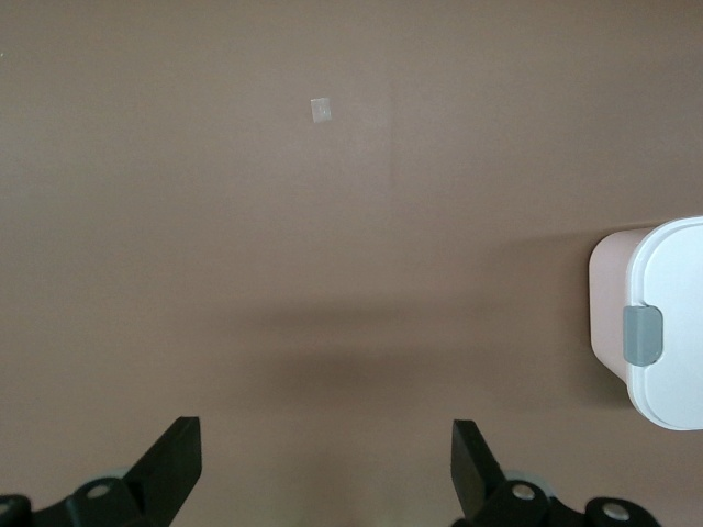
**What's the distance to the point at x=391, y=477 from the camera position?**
64.9 cm from the camera.

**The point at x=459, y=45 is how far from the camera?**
54.2 cm.

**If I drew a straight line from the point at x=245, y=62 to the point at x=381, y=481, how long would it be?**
It's about 63.0 cm.

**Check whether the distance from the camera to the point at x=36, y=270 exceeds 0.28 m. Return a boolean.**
true

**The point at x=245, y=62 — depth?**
It's about 54.8 cm away.

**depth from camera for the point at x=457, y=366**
The depth is 61.6 cm.

